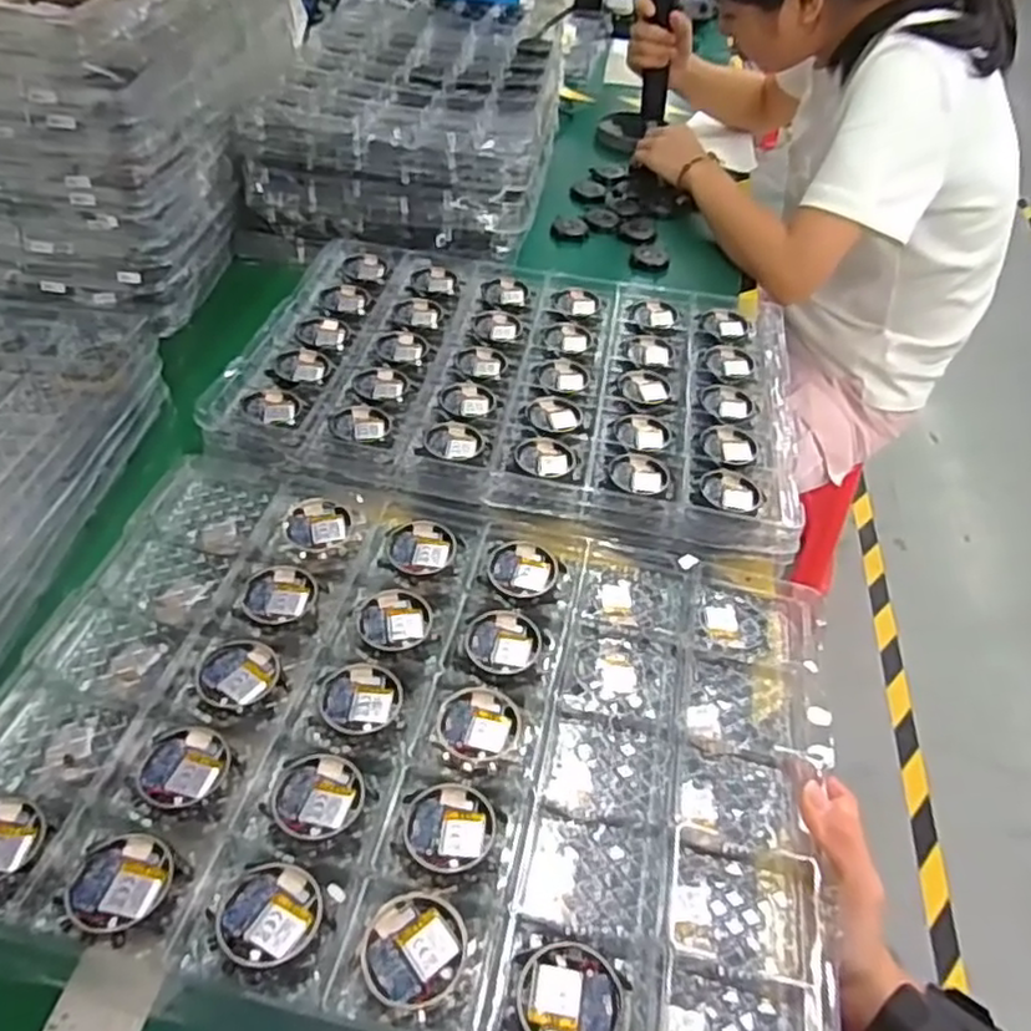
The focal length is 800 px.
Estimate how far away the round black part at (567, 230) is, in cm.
96.1
